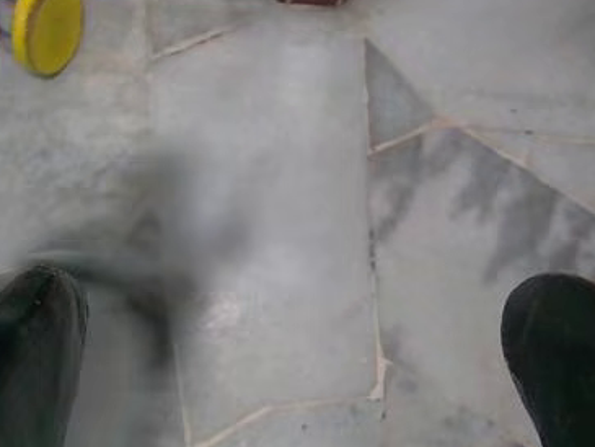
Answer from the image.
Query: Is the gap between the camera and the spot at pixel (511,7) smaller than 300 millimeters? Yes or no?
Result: no
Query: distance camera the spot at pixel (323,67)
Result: about 661 millimeters
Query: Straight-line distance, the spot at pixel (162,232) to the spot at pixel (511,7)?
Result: about 412 millimeters
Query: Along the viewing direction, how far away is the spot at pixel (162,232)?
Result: about 627 millimeters
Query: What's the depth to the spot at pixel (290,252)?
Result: about 647 millimeters
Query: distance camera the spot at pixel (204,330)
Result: about 628 millimeters
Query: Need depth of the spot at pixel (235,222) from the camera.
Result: about 640 millimeters
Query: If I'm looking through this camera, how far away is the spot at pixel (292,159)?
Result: about 653 millimeters
